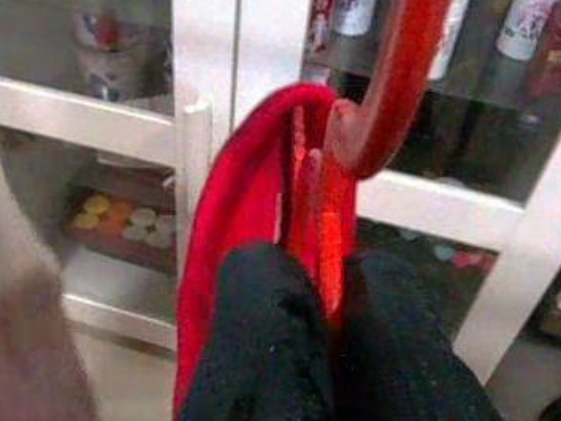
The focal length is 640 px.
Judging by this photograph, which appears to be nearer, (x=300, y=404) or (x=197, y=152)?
(x=300, y=404)

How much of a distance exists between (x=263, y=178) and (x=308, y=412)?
11.6 cm

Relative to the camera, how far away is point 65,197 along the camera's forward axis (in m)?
0.956

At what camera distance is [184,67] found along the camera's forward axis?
57.0 cm

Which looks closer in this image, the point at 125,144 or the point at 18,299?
the point at 18,299

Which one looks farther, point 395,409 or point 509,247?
point 509,247

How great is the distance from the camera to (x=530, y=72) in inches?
21.56

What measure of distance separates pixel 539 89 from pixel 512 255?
17.0 centimetres

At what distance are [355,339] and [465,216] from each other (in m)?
0.562

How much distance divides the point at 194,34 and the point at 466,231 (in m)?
0.317

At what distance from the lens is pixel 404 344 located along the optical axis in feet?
0.231

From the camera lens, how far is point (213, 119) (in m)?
0.598

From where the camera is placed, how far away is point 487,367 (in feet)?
2.448

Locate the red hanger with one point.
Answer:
(398, 45)

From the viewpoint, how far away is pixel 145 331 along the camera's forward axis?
38.87 inches

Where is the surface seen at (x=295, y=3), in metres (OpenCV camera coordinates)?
(0.012, -0.168, 0.516)

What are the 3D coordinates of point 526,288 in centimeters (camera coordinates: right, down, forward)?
(25.2, 8.0, 65.5)

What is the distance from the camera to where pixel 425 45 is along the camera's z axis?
0.189 feet
